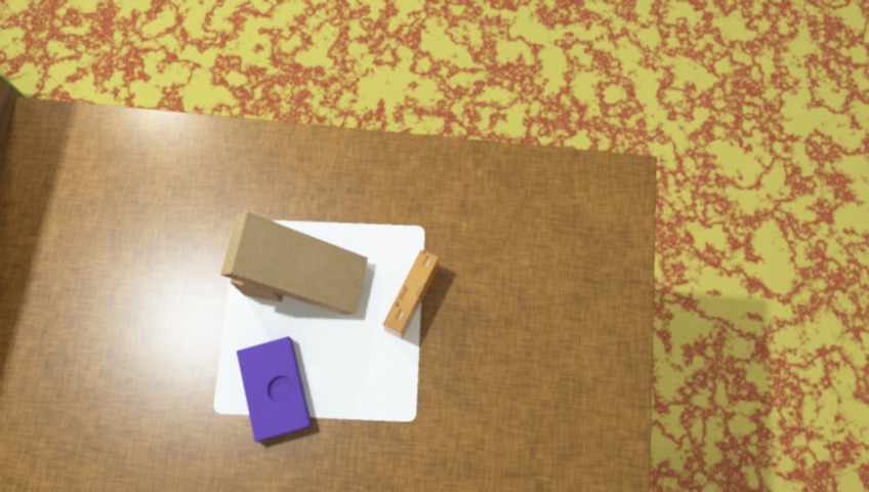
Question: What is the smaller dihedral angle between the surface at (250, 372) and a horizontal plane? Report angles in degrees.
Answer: About 0 degrees

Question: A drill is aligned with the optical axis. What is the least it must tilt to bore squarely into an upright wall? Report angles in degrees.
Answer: About 73 degrees

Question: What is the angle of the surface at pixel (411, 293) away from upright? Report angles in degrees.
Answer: About 89 degrees

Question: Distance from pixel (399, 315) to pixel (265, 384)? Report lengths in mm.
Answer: About 218 mm

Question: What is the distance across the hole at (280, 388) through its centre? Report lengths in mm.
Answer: About 39 mm

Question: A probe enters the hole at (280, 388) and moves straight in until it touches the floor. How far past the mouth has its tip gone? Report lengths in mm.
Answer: About 8 mm

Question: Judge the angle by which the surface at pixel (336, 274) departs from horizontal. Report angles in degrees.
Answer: About 40 degrees

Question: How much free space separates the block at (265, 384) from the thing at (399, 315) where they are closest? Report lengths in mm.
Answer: About 138 mm

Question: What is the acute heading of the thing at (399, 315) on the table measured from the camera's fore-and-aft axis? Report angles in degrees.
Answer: About 26 degrees

